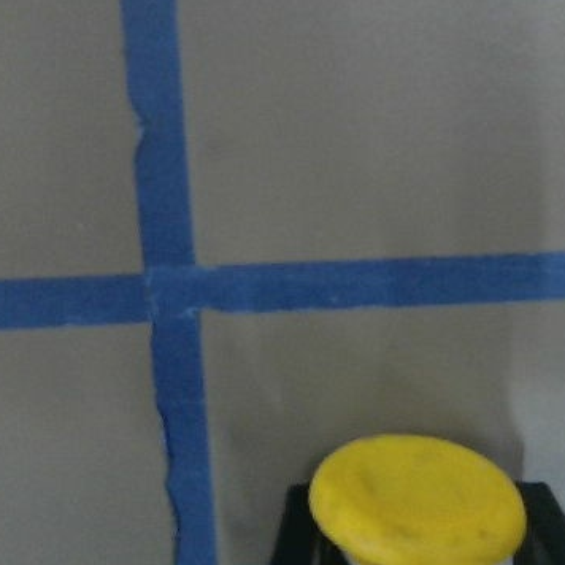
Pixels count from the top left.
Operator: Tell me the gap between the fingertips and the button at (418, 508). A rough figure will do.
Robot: 32 mm
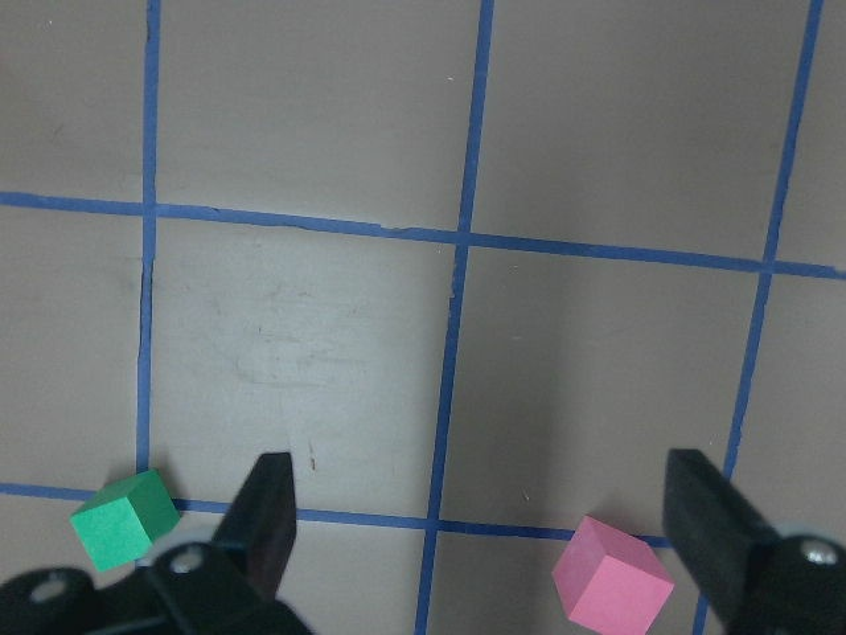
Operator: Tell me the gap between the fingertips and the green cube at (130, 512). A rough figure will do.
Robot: 386 mm
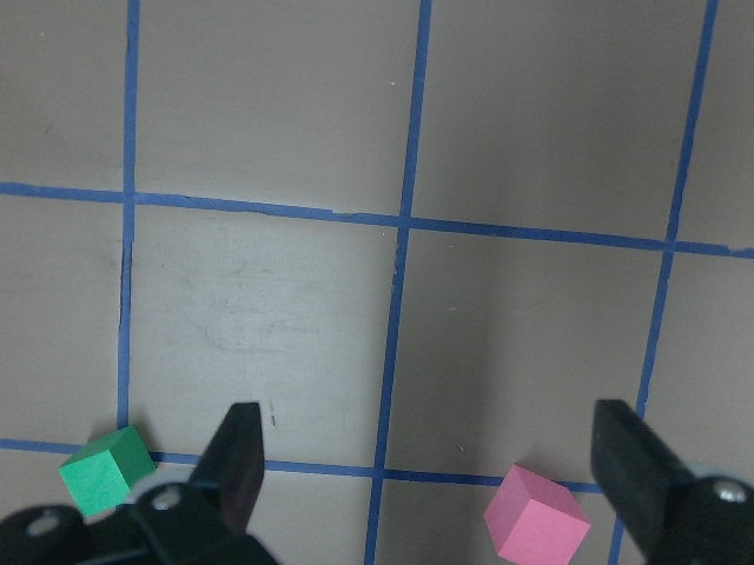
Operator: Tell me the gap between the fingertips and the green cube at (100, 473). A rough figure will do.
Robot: 404 mm
